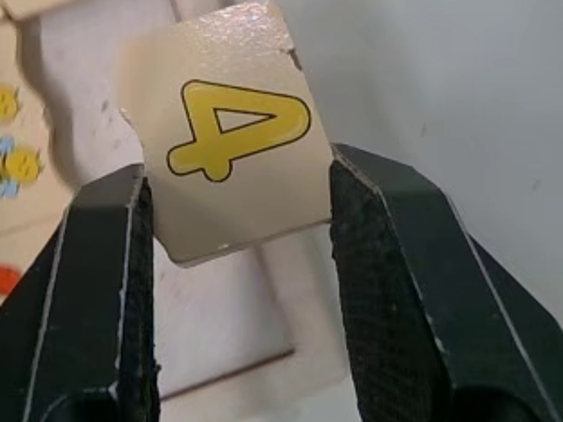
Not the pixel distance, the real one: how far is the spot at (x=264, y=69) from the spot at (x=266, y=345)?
About 2.3in.

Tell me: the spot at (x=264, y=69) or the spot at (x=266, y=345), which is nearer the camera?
Should be the spot at (x=264, y=69).

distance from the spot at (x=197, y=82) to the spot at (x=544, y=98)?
That's roughly 2.8in.

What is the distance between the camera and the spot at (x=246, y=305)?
Depth: 5.3in.

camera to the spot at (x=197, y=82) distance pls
Its depth is about 3.8in.

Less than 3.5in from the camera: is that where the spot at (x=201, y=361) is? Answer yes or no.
no

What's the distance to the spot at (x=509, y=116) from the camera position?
Approximately 5.4in.

